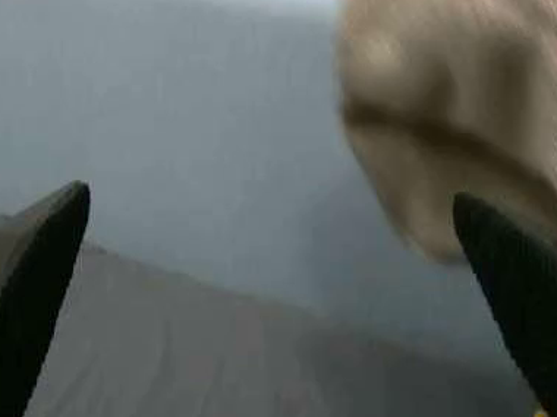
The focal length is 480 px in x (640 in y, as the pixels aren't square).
the point at [94, 138] z distance from camera (inches)	21
the point at [12, 38] depth estimate (inches)	20
range to the point at [292, 284] (inches)	22
measured depth of the point at [54, 103] (inches)	21
the point at [75, 87] camera distance (inches)	20
